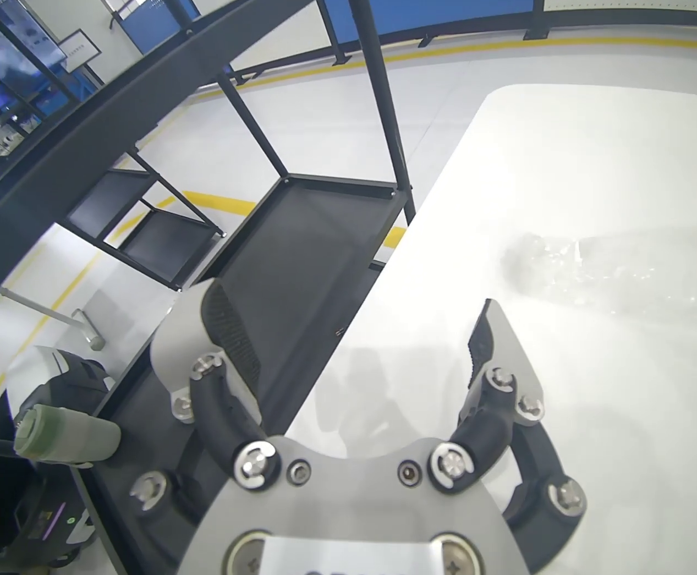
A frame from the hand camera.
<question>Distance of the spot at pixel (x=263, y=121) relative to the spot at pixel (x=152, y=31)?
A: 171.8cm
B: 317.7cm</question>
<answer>A: 171.8cm</answer>
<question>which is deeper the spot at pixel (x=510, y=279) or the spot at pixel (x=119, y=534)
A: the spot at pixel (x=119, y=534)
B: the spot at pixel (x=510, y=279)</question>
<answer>A: the spot at pixel (x=119, y=534)</answer>
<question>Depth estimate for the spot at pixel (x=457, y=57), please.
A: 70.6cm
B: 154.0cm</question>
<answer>B: 154.0cm</answer>
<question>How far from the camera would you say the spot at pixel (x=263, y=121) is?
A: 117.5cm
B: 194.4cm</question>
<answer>B: 194.4cm</answer>
